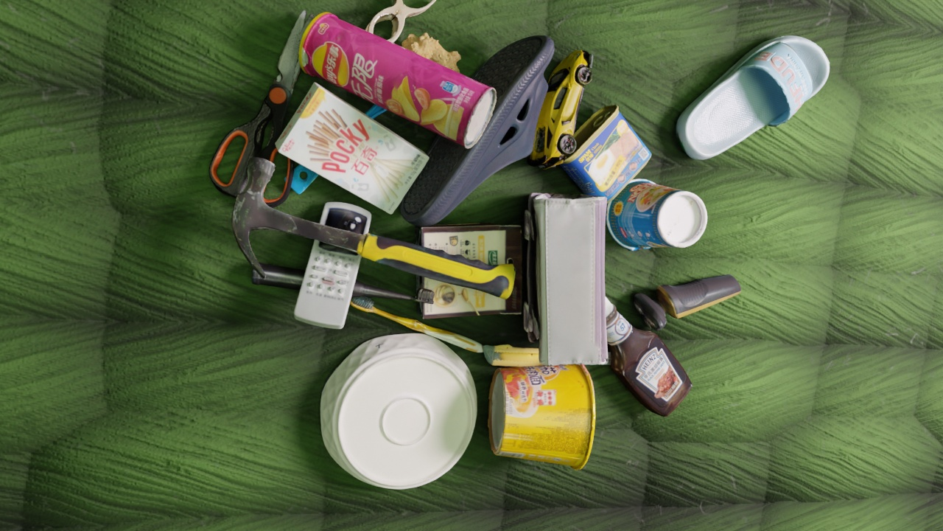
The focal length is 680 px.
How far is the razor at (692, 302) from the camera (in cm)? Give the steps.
Edges: (638, 313), (739, 283)
Real span across the line of sight ≈ 14.8 cm
Span in pixels = √((739 − 638)² + (313 − 283)²) = 105 px
Distance from the camera = focal length × real span ÷ span in pixels = 680 × 14.8 ÷ 105 = 95.8 cm
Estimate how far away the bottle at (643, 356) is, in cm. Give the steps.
Edges: (605, 298), (684, 397)
Real span across the line of sight ≈ 17.5 cm
Span in pixels = √((684 − 605)² + (397 − 298)²) = 127 px
Distance from the camera = focal length × real span ÷ span in pixels = 680 × 17.5 ÷ 127 = 93.7 cm
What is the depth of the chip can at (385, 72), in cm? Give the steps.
Edges: (303, 34), (489, 121)
Real span across the line of sight ≈ 22.3 cm
Span in pixels = √((489 − 303)² + (121 − 34)²) = 205 px
Distance from the camera = focal length × real span ÷ span in pixels = 680 × 22.3 ÷ 205 = 74.0 cm
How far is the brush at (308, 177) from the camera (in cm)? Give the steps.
Edges: (290, 187), (460, 55)
Real span across the line of sight ≈ 25.3 cm
Span in pixels = √((460 − 290)² + (187 − 55)²) = 215 px
Distance from the camera = focal length × real span ÷ span in pixels = 680 × 25.3 ÷ 215 = 80.0 cm
